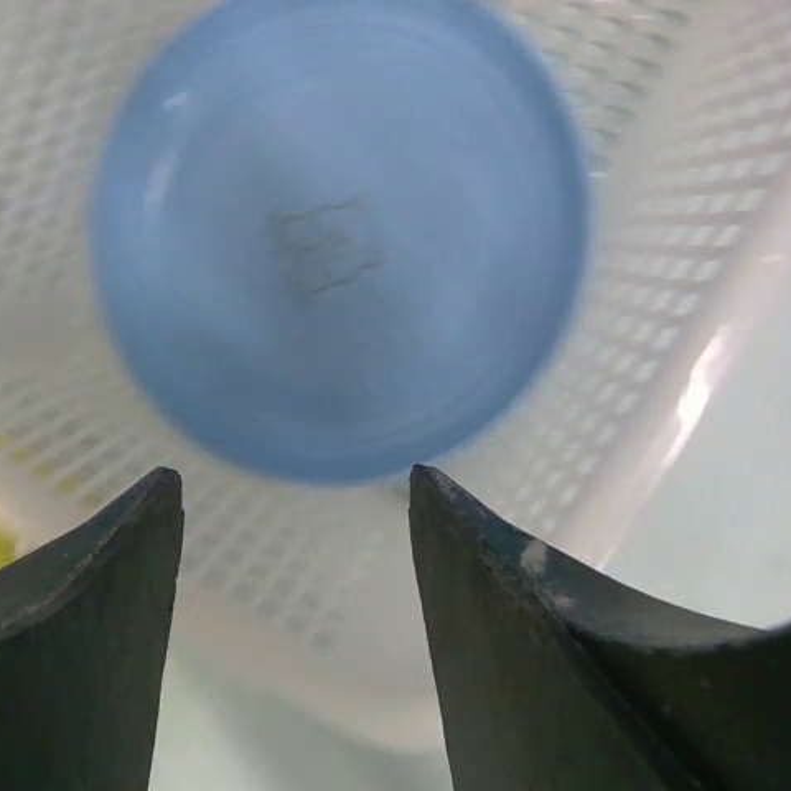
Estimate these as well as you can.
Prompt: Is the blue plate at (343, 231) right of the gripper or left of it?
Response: right

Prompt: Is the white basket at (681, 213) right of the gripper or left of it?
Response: right

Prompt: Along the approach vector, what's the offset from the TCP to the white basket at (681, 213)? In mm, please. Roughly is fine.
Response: 109

